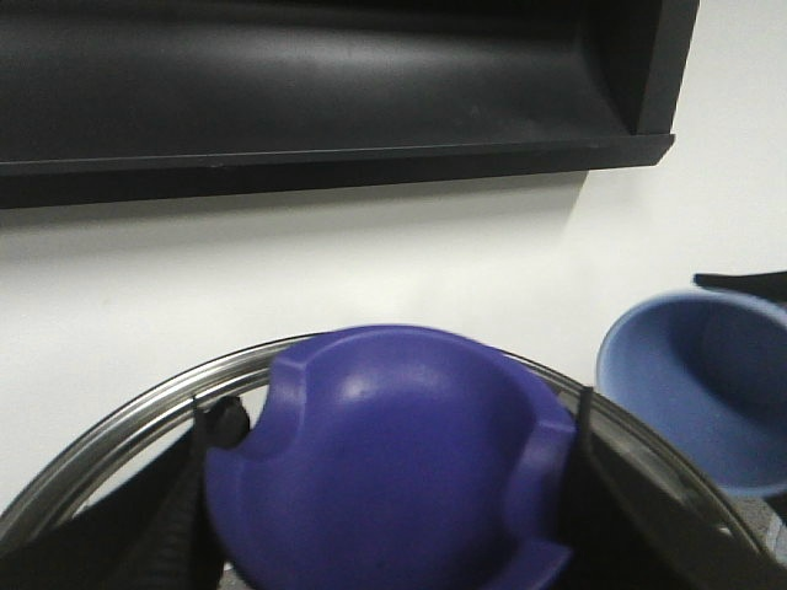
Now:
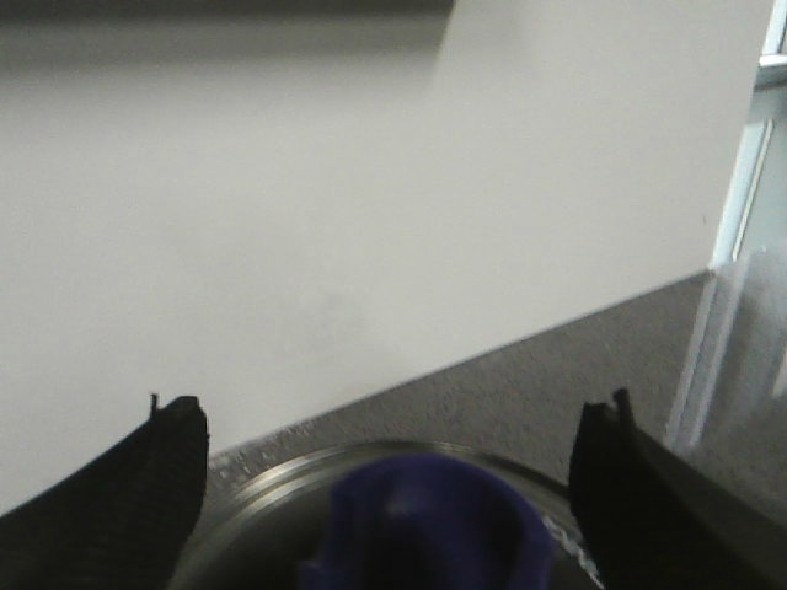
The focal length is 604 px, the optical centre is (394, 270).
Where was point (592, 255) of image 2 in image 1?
hidden
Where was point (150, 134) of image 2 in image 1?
[348, 276]
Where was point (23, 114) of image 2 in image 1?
[271, 265]
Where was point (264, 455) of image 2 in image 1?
hidden
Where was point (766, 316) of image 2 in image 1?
out of view
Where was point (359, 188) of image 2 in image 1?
[493, 313]
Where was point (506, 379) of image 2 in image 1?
hidden
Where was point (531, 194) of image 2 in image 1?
hidden
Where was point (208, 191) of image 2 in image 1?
[382, 316]
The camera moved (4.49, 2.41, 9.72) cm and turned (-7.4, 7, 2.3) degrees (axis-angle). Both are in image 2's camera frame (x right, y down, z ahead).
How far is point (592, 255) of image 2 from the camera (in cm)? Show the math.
Match in image 1: hidden, so can't triangulate
Depth ≈ 59.1 cm
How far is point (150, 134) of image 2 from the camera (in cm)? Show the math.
Match in image 1: (348, 276)
Lens distortion: small
Without the rotation = (348, 276) rotated by (7.4, -7, -2.3) degrees = (271, 200)
Shift in x = 271 - 150 = 121 px
Pixels from centre = 271 - 394 = -123 px
Depth = (focal length × move right - pixels from centre × move ahead) / shift = (604 × 4.49 - (-123) × 9.72) / 121 = (2711.96 - (-1195.56)) / 121 = 3907.52 / 121 = 32.3 cm
